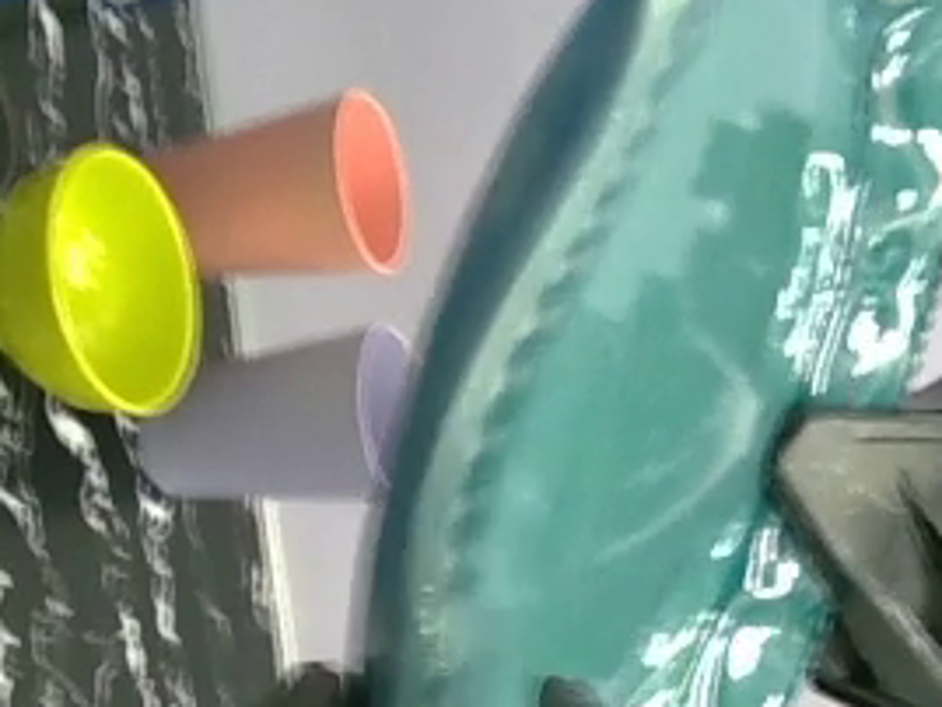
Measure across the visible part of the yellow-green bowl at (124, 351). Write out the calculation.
Actual span ≈ 11.2 cm
Edges: (33, 175), (153, 416)
Span in the image = √((153 - 33)² + (416 - 175)²) = 269 px
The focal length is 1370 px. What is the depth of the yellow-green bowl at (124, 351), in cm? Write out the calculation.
Distance from the camera = focal length · actual span / span in the image = 1370 · 11.2 / 269 = 57.0 cm
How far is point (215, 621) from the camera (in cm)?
74.8
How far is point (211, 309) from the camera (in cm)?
77.1
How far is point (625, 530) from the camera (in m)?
0.20
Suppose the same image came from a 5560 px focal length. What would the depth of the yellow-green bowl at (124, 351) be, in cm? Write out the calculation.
Distance from the camera = focal length · actual span / span in the image = 5560 · 11.2 / 269 = 231.5 cm
